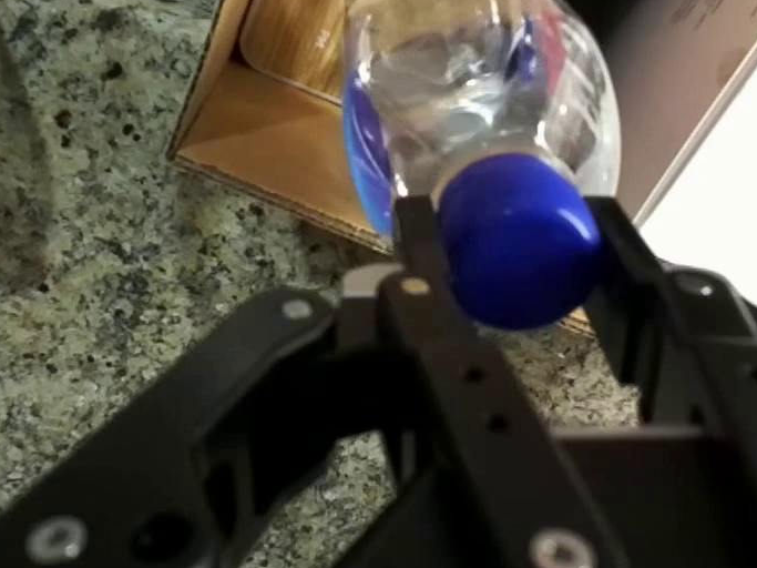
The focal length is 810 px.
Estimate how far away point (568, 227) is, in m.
0.148
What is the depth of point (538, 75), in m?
0.185
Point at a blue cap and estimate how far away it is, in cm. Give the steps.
Position in the image: (517, 221)
Endpoints: (500, 155), (541, 325)
Apparent span = √((541 - 500)² + (325 - 155)²) = 175 px
Actual span ≈ 3.4 cm
Distance = focal length × actual span / apparent span = 810 × 3.4 / 175 = 15.7 cm
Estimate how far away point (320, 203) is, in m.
0.245
